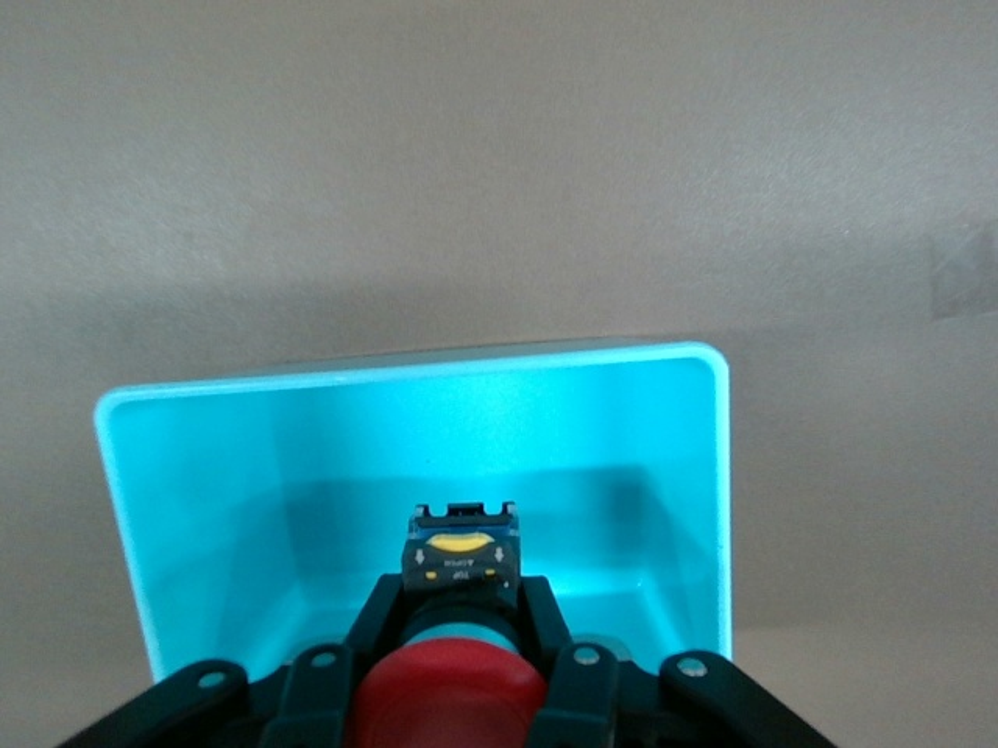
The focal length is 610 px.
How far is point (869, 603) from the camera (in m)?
0.216
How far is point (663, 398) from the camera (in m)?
0.181
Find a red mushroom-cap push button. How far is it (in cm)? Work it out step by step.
Position in the image: (445, 692)
Opposite edges: (357, 691), (545, 691)
Apparent size = 545 - 357 = 188 px
Actual size: about 3.2 cm
Depth = focal length * actual size / apparent size = 610 * 3.2 / 188 = 10.4 cm
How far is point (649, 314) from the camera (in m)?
0.197
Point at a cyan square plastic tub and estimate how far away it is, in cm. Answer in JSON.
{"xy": [205, 499], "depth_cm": 16.9}
